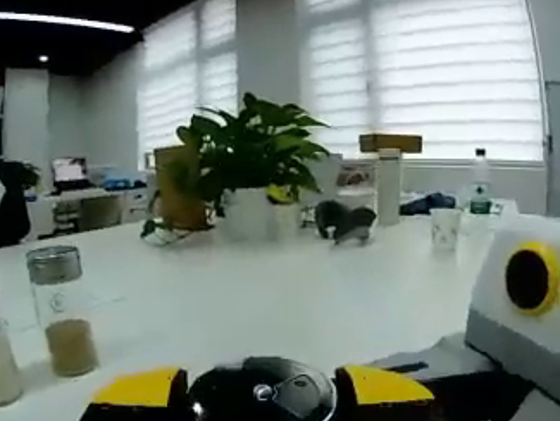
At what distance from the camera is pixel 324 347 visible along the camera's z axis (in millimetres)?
366

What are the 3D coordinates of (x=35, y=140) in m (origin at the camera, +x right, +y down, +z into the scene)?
(-3.304, -0.953, 4.055)

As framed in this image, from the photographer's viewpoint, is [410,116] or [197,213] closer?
[197,213]

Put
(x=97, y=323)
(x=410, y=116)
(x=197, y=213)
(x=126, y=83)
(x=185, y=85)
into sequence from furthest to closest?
1. (x=126, y=83)
2. (x=185, y=85)
3. (x=410, y=116)
4. (x=197, y=213)
5. (x=97, y=323)

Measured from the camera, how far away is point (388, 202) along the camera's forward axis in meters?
1.024

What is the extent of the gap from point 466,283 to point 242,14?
304.5cm

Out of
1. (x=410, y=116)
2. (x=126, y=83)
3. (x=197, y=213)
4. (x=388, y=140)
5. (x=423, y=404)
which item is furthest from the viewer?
(x=126, y=83)

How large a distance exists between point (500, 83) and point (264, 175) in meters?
1.790

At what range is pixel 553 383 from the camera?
0.094 meters

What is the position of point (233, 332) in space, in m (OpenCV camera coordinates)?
(-0.054, 0.142, 0.407)

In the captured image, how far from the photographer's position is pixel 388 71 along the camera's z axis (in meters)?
2.234

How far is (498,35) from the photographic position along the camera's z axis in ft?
5.718

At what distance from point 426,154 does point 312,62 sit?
42.56 inches

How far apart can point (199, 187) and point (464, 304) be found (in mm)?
646

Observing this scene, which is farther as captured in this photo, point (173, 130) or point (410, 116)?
point (173, 130)

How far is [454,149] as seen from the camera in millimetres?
2063

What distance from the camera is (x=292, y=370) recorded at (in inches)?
4.17

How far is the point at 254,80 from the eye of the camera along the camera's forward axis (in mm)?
2878

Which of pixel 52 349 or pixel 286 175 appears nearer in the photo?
pixel 52 349

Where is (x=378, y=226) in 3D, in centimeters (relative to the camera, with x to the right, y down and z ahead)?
(28.6, 4.7, 103.3)

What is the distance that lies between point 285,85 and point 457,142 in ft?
4.491

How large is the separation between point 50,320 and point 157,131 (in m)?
3.838

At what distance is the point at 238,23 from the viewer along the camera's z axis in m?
2.896
